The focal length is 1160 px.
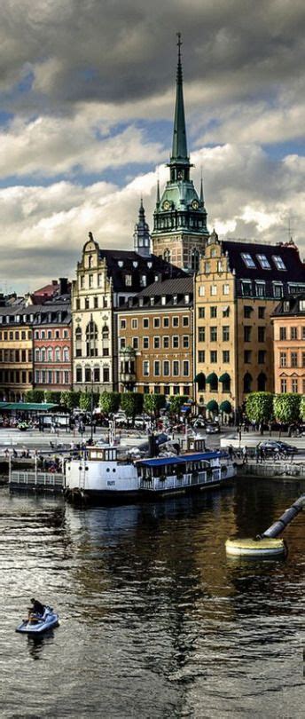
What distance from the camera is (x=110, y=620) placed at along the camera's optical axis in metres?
55.4

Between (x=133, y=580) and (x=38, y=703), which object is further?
(x=133, y=580)

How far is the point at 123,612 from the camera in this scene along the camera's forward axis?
187 feet

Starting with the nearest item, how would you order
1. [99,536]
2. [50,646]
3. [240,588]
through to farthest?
[50,646], [240,588], [99,536]

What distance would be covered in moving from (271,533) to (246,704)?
2990 centimetres

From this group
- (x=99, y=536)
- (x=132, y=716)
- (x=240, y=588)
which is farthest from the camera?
(x=99, y=536)

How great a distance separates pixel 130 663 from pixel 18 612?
993cm

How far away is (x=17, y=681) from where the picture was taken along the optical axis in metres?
46.8

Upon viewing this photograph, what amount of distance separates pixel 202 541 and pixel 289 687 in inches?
1158

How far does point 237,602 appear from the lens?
58.4 m

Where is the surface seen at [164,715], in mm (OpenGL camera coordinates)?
(443, -13179, -42938)

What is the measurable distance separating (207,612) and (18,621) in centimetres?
918

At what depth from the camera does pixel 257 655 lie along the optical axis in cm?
4928

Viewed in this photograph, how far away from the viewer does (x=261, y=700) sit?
44031mm

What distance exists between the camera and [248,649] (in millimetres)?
50281

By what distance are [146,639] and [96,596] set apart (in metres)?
8.32

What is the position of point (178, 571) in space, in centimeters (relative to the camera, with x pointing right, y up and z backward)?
(148, -1193, -6544)

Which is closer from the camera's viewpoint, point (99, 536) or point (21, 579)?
point (21, 579)

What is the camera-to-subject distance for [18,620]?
5562 centimetres

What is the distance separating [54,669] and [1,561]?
20782 mm

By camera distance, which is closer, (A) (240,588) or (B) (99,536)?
(A) (240,588)

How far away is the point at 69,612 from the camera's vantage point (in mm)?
56875

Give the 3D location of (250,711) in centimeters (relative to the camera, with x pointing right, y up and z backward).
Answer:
(363, -1303, -4300)
